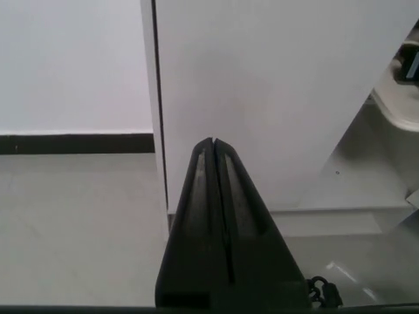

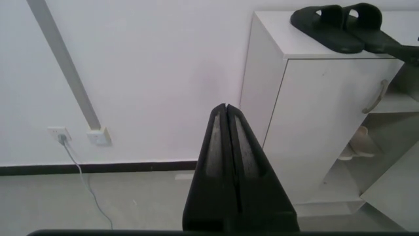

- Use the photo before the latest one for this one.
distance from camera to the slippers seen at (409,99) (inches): 15
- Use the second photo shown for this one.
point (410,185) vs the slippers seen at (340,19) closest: slippers seen at (340,19)
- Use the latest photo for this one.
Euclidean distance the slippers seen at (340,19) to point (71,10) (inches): 25
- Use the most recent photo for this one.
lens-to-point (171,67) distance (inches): 26
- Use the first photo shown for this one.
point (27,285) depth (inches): 20
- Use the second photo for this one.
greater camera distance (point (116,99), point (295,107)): point (116,99)
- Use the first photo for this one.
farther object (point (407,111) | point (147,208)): point (147,208)
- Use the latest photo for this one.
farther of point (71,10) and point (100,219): point (100,219)
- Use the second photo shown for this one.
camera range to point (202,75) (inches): 27
